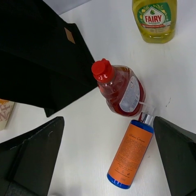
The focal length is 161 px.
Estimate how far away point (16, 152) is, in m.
0.077
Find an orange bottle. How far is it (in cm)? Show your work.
Position in the image: (132, 152)
Edge pixels: (119, 146), (143, 157)
Size in pixels = sqrt((143 - 119)^2 + (157 - 146)^2) = 26 px
Real size ≈ 5.3 cm
Depth = focal length * real size / size in pixels = 161 * 5.3 / 26 = 32.8 cm
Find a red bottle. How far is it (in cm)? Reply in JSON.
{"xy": [120, 90], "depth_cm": 25.8}
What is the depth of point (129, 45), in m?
0.442
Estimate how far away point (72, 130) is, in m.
0.442
